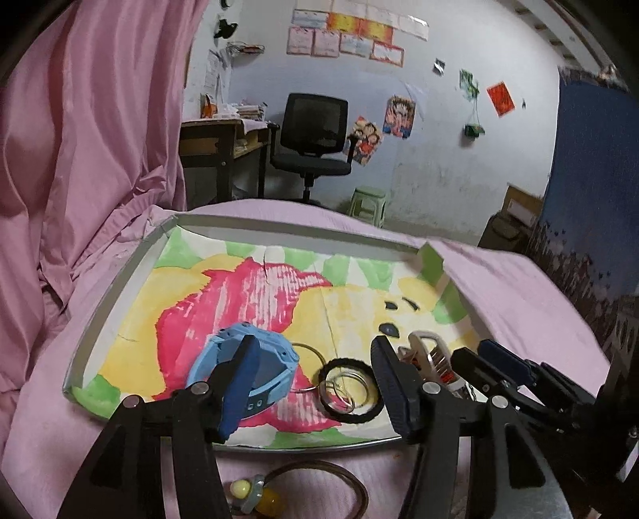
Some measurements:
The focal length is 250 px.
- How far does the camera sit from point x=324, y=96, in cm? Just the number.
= 142.7
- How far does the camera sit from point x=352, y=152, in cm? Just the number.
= 148.8
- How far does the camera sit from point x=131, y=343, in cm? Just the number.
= 14.8
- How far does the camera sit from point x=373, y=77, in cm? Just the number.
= 143.5
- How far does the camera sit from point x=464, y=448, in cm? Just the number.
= 12.6
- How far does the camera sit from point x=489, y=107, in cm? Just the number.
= 147.0
